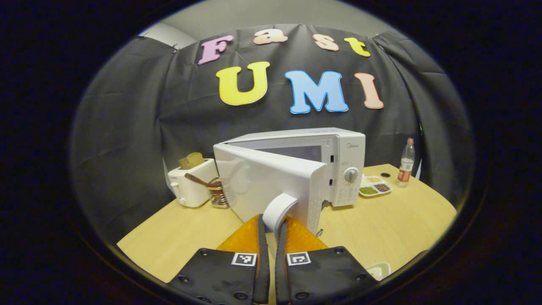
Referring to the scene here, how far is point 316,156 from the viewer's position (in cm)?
36.7

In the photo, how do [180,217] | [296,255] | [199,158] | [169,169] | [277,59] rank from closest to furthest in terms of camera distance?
[296,255] → [180,217] → [199,158] → [277,59] → [169,169]

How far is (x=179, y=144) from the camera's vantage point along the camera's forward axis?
2.466ft

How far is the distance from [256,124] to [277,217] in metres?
0.674

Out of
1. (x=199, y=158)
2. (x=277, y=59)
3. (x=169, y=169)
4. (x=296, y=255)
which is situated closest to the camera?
(x=296, y=255)

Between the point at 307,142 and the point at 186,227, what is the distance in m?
0.489

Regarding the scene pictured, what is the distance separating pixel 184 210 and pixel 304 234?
0.536 m

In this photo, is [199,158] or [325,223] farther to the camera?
[199,158]

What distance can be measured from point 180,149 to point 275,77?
0.790 metres

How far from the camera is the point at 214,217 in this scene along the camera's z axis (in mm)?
395

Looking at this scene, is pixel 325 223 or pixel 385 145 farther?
pixel 385 145

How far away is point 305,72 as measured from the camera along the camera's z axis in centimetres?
64.0

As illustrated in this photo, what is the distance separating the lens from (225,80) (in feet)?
2.211

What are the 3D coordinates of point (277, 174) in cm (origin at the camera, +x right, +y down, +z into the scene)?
(0.7, 2.3, 14.3)

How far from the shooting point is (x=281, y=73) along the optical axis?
654 mm

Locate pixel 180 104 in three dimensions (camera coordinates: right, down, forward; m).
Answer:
(-0.611, -0.389, 0.696)

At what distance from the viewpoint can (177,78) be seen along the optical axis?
2.205ft

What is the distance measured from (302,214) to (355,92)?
34.55 inches

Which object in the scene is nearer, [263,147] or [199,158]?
[263,147]

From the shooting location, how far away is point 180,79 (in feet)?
2.211

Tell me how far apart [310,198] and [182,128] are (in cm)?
89.9

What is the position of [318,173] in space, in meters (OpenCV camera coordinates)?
(0.042, 0.018, 0.116)

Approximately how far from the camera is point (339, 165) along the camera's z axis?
330mm
